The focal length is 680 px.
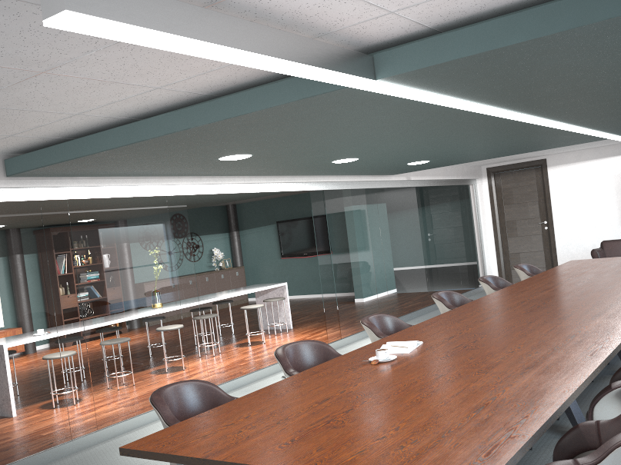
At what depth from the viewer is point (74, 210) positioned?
204 inches

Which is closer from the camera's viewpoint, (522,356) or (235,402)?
(235,402)

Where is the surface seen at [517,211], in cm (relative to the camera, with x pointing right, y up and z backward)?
(360, 36, -1199)

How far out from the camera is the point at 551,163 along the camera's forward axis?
1157 cm

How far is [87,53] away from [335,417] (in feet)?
5.50

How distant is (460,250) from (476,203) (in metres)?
1.21

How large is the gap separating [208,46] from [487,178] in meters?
10.7

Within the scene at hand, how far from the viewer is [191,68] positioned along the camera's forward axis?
119 inches

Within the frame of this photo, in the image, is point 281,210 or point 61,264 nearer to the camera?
point 61,264

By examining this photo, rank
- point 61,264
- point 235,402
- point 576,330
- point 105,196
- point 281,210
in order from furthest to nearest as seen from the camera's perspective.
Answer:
point 281,210
point 105,196
point 61,264
point 576,330
point 235,402

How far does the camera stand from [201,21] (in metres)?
2.10

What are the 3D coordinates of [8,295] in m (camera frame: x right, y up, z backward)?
(-2.09, -0.44, -4.67)

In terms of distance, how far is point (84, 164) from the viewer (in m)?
4.46

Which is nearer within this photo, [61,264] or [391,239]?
[61,264]

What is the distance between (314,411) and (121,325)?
3172mm

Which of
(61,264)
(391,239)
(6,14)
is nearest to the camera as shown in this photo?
(6,14)

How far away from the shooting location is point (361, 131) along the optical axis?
456 cm

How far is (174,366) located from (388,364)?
298 cm

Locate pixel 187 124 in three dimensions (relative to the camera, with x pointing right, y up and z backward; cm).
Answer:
(-66, 58, -364)

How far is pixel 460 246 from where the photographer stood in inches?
447

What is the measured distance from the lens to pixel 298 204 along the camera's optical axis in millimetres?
14516

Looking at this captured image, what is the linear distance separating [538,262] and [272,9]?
10.4 metres

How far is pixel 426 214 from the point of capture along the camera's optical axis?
10396 mm
